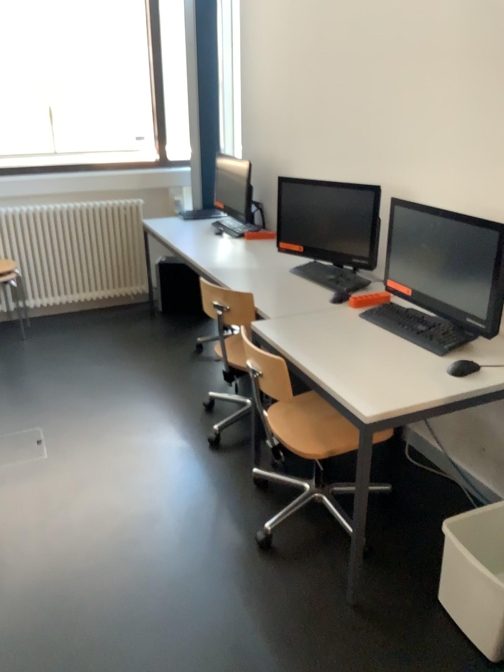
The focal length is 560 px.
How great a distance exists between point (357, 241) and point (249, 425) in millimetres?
1024

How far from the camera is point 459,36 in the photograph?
2.08 metres

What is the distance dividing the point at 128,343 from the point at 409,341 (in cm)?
227

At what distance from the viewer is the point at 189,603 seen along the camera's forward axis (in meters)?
1.87

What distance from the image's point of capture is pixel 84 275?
4.37 metres

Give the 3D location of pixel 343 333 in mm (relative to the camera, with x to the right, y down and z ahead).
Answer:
(357, 18, 2164)

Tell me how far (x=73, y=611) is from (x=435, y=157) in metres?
2.15

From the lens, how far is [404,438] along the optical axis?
9.10 feet

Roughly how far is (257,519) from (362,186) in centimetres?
160

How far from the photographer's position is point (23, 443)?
9.01ft

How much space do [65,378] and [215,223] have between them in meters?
1.52

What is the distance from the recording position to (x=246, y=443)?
107 inches

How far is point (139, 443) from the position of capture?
8.98 ft

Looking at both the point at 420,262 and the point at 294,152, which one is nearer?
the point at 420,262

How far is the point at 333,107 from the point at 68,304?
2537 millimetres

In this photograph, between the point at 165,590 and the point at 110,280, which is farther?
the point at 110,280

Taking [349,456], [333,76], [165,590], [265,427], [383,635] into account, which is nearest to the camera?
[383,635]

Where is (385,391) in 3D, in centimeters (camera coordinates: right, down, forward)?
(42, 19, 173)

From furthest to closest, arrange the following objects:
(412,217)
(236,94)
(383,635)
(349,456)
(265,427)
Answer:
(236,94), (349,456), (265,427), (412,217), (383,635)

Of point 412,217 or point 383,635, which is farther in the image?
point 412,217

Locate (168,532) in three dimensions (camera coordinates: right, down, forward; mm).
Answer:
(-321, 791, 2180)

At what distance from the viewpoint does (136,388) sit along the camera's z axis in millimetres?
3260

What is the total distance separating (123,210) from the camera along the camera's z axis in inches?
171
